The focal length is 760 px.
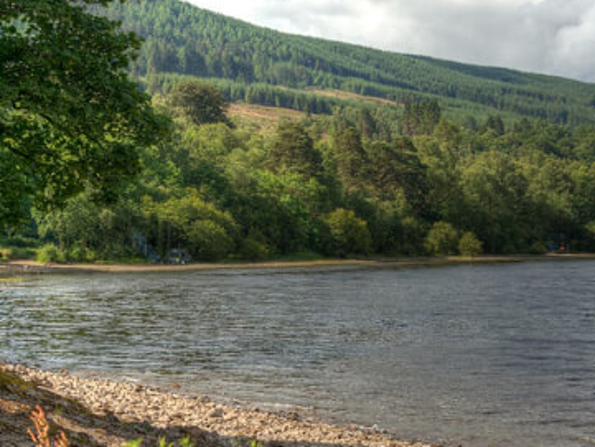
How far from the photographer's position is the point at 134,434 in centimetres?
1337

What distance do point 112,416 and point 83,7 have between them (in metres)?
8.45

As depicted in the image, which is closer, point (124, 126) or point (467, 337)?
point (124, 126)

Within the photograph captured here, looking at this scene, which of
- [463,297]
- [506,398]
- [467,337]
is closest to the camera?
[506,398]

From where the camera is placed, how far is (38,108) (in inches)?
589

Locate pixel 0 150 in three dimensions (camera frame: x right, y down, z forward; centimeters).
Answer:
(-600, -146, 1610)

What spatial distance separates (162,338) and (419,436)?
19427 mm

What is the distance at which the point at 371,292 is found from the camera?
63968 mm

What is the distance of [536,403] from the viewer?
71.2 feet

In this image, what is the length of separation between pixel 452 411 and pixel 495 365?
803 cm

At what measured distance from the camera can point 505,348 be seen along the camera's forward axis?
106 ft

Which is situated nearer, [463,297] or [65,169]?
[65,169]

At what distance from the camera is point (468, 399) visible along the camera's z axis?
22.2 m

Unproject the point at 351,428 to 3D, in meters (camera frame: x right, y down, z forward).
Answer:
(1.35, 5.05, 18.46)

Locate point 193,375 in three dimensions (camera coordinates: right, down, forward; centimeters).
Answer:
(-351, 518, 2608)

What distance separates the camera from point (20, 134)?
15.8 m

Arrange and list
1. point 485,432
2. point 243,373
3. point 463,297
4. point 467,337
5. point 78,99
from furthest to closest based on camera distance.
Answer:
1. point 463,297
2. point 467,337
3. point 243,373
4. point 485,432
5. point 78,99

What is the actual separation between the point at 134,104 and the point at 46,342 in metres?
19.9

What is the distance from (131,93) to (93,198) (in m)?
2.92

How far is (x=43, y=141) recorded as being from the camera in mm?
16168

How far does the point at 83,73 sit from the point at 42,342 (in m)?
20.1

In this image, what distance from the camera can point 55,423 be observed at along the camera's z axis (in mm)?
12141

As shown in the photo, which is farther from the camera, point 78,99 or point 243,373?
point 243,373
